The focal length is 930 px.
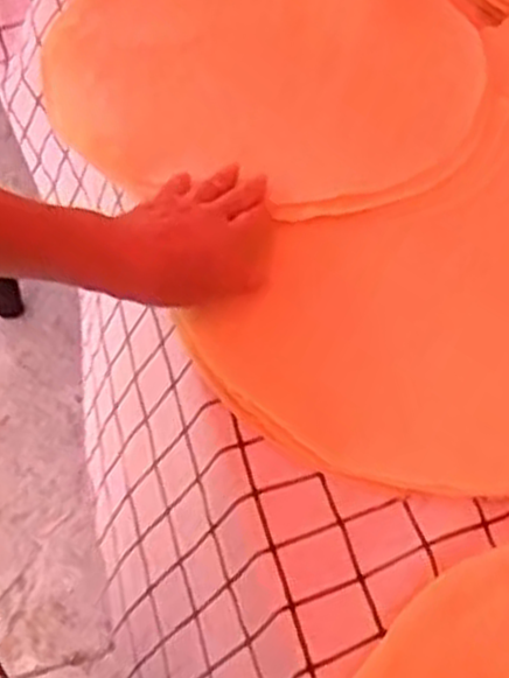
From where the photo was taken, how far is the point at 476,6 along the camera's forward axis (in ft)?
2.739

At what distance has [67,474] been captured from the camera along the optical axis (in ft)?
4.729

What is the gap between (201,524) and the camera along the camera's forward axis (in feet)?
1.920

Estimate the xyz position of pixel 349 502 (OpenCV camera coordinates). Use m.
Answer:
(0.056, 0.095, 0.553)

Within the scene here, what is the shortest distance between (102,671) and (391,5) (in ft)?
2.959

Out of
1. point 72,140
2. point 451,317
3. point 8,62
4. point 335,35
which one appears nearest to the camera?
point 451,317

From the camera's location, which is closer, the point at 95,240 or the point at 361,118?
the point at 95,240

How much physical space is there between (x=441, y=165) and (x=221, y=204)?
0.192m

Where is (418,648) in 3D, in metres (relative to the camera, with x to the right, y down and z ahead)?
(0.087, 0.163, 0.502)

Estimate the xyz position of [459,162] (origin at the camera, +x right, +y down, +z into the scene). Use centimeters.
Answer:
(16.1, -13.9, 71.9)

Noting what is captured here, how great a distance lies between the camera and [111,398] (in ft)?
2.323

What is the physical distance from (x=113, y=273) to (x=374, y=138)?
0.272m

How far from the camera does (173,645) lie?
59.7 centimetres

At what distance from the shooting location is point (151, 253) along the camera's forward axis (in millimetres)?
584

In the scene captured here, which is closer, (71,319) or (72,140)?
(72,140)

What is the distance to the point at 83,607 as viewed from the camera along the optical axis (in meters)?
1.312

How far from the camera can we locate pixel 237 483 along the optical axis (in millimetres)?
564

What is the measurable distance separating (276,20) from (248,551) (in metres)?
0.498

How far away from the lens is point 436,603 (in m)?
0.515

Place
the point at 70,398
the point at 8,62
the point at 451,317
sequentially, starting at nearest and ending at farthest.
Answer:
1. the point at 451,317
2. the point at 8,62
3. the point at 70,398

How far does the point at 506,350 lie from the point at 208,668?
26.9 cm

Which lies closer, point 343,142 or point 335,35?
point 343,142

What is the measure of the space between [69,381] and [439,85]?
0.918 m
